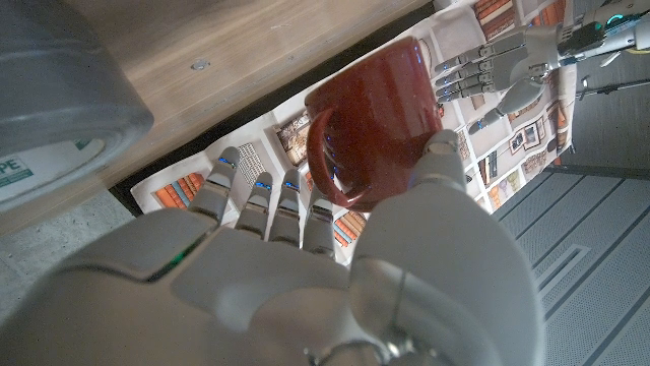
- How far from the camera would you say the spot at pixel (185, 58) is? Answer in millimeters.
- about 216 mm
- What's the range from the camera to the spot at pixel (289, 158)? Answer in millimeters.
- about 693 mm
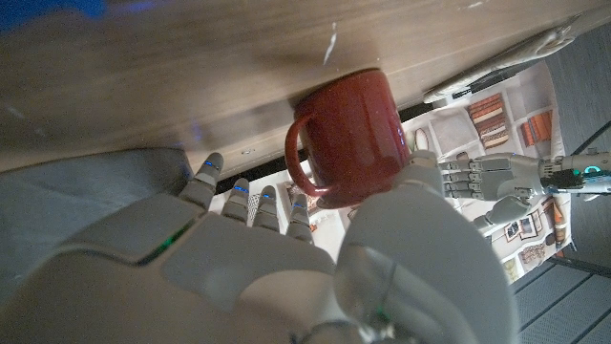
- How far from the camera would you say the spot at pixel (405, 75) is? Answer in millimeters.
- about 225 mm
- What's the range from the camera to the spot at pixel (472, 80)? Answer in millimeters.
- about 405 mm
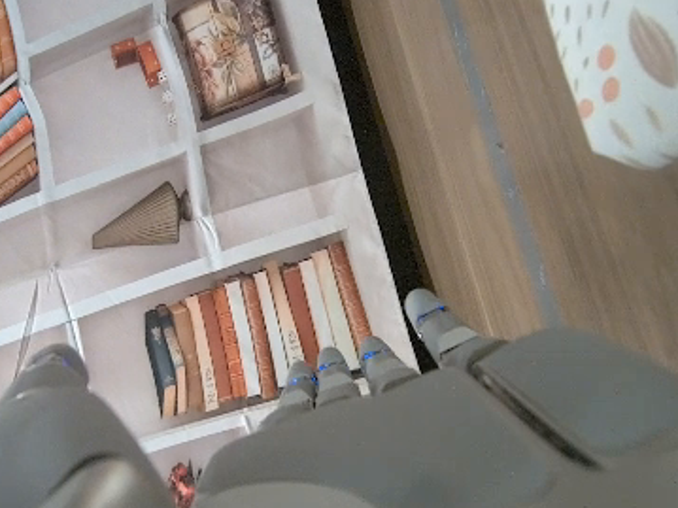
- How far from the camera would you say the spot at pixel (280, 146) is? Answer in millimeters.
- about 508 mm
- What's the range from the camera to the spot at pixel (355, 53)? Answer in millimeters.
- about 589 mm
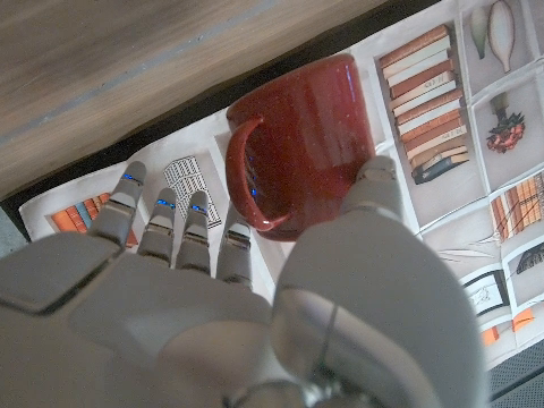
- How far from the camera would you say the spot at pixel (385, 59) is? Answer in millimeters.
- about 525 mm
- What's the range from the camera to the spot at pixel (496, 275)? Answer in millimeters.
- about 676 mm
